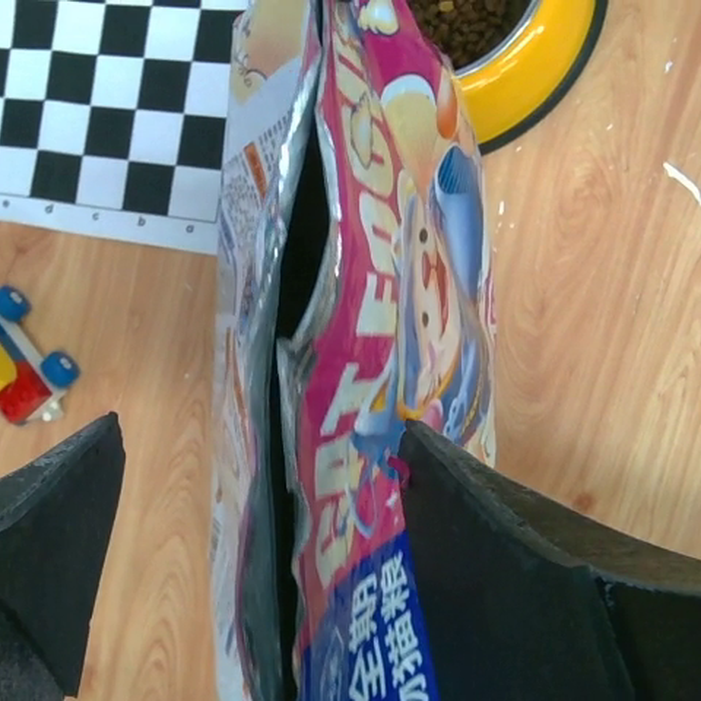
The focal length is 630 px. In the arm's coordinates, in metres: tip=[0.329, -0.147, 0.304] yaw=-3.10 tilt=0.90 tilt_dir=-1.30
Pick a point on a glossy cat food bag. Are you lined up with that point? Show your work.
Glossy cat food bag: pixel (384, 357)
Spot straight below the gripper: (377, 373)
Offset right in the image ≈ 0.028 m
Offset up in the image ≈ 0.017 m
Image right, in the arm's axes = (cos(yaw), sin(yaw)) = (cos(-3.10), sin(-3.10)) = (-0.999, -0.042)
Image up, in the arm's axes = (-sin(yaw), cos(yaw)) = (0.042, -0.999)
Move = offset right × image right + offset up × image up = 0.028 × (-0.999, -0.042) + 0.017 × (0.042, -0.999) = (-0.027, -0.018) m
Target = tip + move = (0.329, -0.147) + (-0.027, -0.018) = (0.302, -0.165) m
Length of the move = √((-0.027)² + (-0.018)²) = 0.032 m
Lined up (within 0.02 m)? 0.032 ≥ 0.02, so no
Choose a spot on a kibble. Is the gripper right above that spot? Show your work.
Kibble: pixel (470, 29)
Spot straight below the gripper: (377, 373)
Offset right in the image ≈ 0.057 m
Offset up in the image ≈ 0.211 m
Image right, in the arm's axes = (cos(yaw), sin(yaw)) = (cos(-3.10), sin(-3.10)) = (-0.999, -0.042)
Image up, in the arm's axes = (-sin(yaw), cos(yaw)) = (0.042, -0.999)
Move = offset right × image right + offset up × image up = 0.057 × (-0.999, -0.042) + 0.211 × (0.042, -0.999) = (-0.048, -0.213) m
Target = tip + move = (0.329, -0.147) + (-0.048, -0.213) = (0.281, -0.360) m
Length of the move = √((-0.048)² + (-0.213)²) = 0.218 m
Lined up (within 0.02 m)? 0.218 ≥ 0.02, so no
